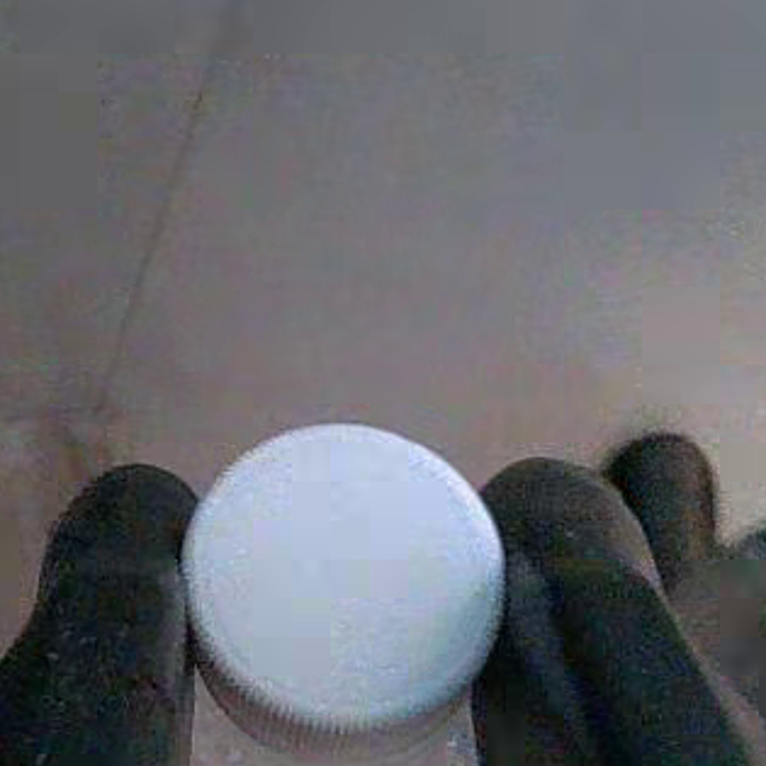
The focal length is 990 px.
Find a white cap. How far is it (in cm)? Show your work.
Position in the image: (341, 570)
Edge pixels: (327, 427), (365, 738)
Span in the image = sqrt((365 - 327)^2 + (738 - 427)^2) = 313 px
Real span: about 2.9 cm
Distance = focal length * real span / span in the image = 990 * 2.9 / 313 = 9.2 cm
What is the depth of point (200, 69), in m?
0.651
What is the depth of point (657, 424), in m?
0.607
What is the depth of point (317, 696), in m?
0.080
